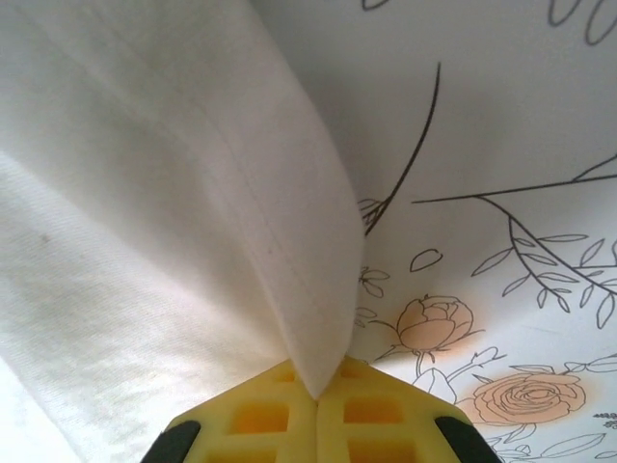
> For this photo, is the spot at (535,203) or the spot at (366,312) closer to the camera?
spot at (535,203)
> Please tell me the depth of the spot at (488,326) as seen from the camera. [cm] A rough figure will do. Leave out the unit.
8
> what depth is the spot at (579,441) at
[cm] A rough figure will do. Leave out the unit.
11
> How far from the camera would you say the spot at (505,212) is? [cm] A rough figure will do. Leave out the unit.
6
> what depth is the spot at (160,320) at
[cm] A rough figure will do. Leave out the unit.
9
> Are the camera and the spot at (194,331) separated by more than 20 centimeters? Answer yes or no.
no
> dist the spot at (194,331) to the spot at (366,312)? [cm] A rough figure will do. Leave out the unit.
4
